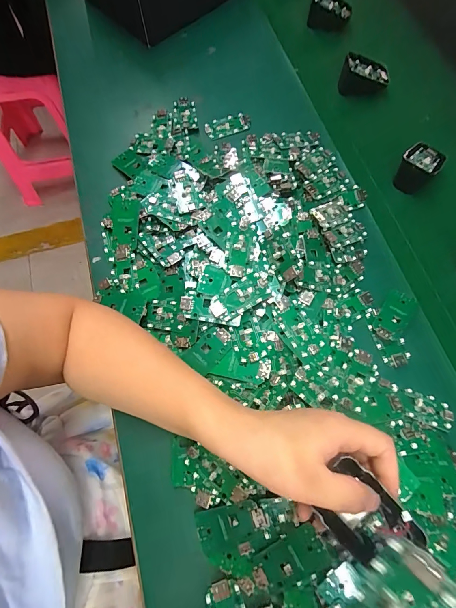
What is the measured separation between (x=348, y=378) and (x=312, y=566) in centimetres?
15.4

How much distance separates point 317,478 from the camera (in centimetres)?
19.7

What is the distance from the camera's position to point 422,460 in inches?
10.90

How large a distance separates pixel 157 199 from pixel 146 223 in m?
0.03

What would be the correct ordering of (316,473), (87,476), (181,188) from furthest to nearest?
(181,188), (87,476), (316,473)

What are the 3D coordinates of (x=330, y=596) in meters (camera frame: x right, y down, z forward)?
(0.078, 0.223, 0.246)

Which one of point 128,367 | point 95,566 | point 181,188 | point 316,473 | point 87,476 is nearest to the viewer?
point 316,473

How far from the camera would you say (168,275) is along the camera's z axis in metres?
0.36

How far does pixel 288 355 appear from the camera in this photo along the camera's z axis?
329 mm

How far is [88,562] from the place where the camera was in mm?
284

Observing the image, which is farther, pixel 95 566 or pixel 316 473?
pixel 95 566

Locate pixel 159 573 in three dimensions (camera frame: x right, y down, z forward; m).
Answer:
(-0.059, 0.233, 0.278)

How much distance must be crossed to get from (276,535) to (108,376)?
7.61 inches

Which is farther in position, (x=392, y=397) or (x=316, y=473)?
(x=392, y=397)

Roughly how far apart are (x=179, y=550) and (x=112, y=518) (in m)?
0.08

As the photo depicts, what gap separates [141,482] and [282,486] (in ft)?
0.54

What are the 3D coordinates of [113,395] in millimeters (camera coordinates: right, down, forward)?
(-95, 75, 267)

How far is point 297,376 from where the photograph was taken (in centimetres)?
30.3

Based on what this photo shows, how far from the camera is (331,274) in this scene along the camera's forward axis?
0.36 meters

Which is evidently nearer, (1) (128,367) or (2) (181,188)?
(1) (128,367)

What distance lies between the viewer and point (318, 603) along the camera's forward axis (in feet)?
0.83

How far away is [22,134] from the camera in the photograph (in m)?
1.44

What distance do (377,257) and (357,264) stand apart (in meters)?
0.03
